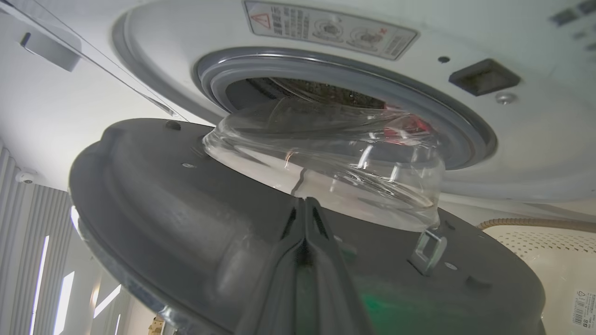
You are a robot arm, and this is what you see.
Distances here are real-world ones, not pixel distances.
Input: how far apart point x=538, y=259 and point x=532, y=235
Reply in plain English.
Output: About 71 mm apart.
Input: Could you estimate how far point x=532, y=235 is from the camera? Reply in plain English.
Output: It's roughly 343 mm from the lens.
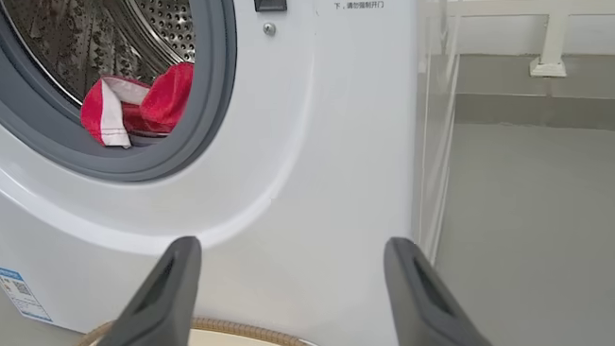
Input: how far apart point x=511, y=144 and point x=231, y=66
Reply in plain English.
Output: About 752 mm apart.
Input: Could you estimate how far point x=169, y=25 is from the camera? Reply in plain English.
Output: It's roughly 682 mm from the lens.
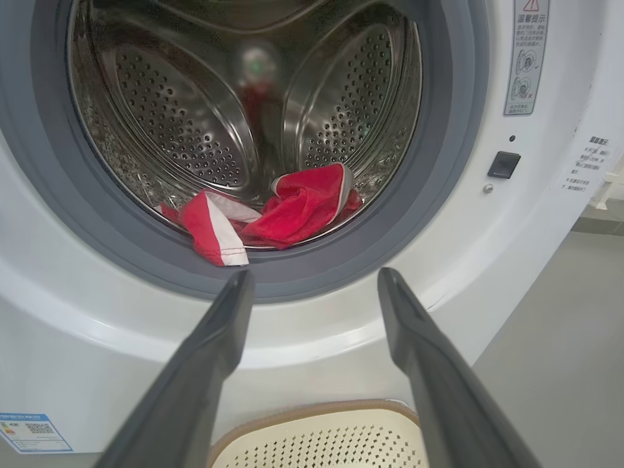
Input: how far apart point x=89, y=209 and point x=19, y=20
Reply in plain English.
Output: About 122 mm apart.
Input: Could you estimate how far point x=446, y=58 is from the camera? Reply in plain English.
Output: It's roughly 211 mm from the lens.
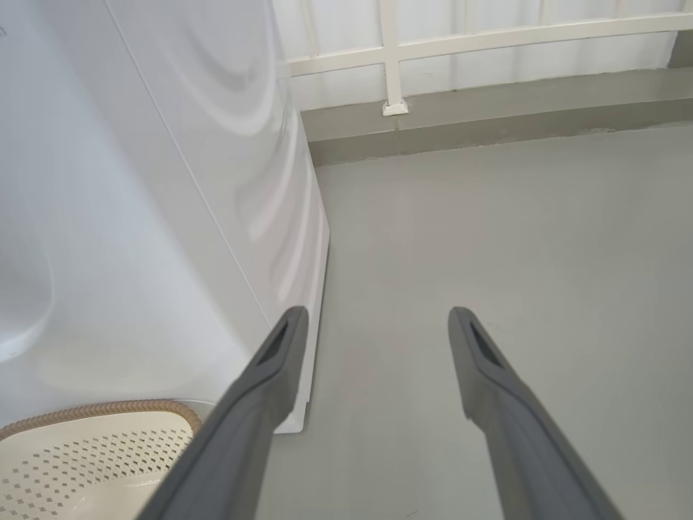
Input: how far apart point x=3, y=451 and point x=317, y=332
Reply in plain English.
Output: About 387 mm apart.
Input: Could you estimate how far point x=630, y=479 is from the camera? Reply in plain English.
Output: It's roughly 342 mm from the lens.
